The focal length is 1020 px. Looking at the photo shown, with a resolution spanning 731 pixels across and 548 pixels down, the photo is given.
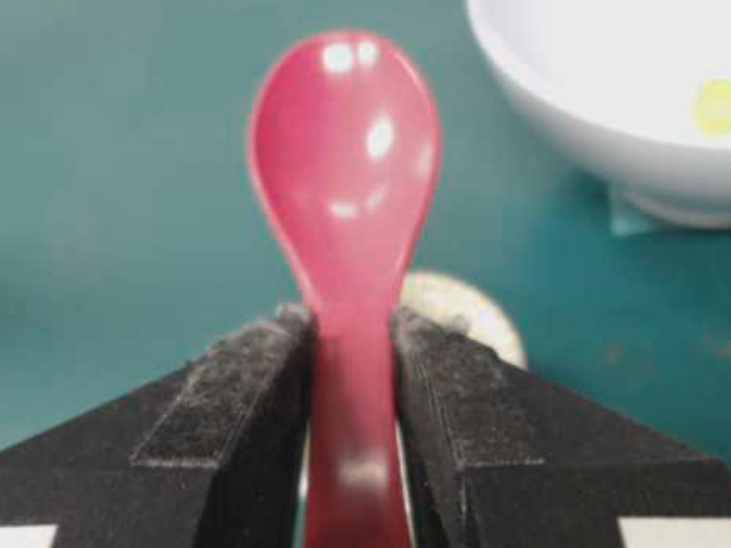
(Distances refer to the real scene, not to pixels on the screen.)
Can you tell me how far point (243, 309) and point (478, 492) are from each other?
0.822ft

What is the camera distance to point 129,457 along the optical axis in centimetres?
9.0

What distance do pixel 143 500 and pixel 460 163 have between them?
29.2 centimetres

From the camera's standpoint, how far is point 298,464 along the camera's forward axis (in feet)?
0.435

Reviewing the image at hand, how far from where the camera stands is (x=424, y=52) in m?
0.414

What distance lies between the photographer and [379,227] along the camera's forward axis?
178 mm

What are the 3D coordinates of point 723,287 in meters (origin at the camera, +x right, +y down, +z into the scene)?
(0.108, 0.004, 0.306)

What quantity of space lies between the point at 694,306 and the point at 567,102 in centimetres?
7.9

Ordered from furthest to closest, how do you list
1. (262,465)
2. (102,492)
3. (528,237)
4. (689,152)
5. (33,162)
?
(33,162) → (528,237) → (689,152) → (262,465) → (102,492)

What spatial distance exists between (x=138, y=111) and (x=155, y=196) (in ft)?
0.181

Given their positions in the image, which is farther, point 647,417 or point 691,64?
point 691,64

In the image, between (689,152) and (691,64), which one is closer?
(689,152)

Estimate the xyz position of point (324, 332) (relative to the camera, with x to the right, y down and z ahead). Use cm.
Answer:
(-0.6, 0.9, 15.4)

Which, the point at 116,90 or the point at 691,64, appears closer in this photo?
the point at 691,64

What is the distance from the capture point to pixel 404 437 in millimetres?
139

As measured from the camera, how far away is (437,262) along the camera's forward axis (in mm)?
330

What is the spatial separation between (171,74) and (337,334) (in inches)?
11.75

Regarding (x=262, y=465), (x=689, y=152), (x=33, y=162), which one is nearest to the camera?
(x=262, y=465)

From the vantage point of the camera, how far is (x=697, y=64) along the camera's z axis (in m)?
0.363

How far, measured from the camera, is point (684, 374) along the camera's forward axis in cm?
28.6

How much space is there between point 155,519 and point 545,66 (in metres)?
0.286

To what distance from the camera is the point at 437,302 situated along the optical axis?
0.279m

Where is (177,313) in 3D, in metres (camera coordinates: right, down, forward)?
(-0.061, 0.013, 0.330)
